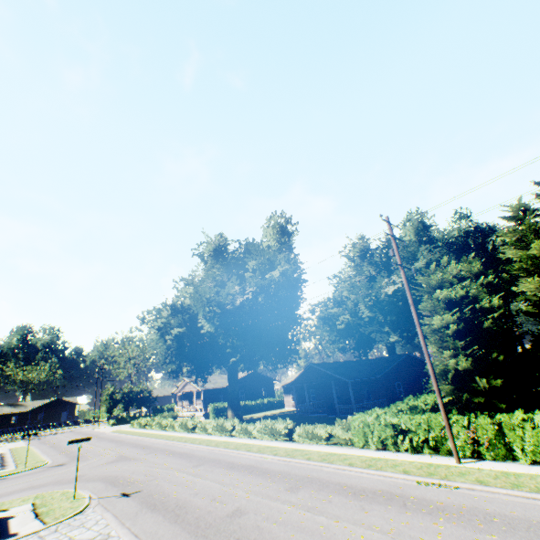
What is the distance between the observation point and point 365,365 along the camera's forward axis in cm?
3578

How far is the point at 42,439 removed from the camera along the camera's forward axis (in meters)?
42.7

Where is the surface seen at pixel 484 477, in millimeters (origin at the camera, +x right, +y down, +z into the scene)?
(7665, 7477, 10410)

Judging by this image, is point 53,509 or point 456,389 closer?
point 53,509

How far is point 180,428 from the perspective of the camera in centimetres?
3205

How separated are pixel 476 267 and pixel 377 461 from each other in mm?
31420

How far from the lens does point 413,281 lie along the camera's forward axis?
141 ft

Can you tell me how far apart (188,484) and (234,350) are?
1956 cm

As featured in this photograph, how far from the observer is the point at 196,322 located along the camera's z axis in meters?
33.4

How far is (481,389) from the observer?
854 inches

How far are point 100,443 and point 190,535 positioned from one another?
97.1ft

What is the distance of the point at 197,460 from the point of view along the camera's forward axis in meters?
18.0

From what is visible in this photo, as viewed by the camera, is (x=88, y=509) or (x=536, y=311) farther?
(x=536, y=311)

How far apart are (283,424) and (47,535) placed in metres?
14.9

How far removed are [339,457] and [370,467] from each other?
2503mm

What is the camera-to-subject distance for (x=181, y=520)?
31.6 feet

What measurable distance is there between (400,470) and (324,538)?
610 centimetres

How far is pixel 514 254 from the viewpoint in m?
38.2

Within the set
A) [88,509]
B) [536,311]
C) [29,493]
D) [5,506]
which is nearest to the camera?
[88,509]

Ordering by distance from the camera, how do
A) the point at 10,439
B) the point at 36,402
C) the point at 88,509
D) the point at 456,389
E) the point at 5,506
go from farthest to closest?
the point at 36,402, the point at 10,439, the point at 456,389, the point at 5,506, the point at 88,509

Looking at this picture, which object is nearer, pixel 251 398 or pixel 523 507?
pixel 523 507

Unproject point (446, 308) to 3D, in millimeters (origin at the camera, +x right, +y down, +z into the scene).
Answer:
(14989, 3423, 25225)

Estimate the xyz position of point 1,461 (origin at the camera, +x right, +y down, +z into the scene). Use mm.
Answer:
(-24546, 17660, 25420)
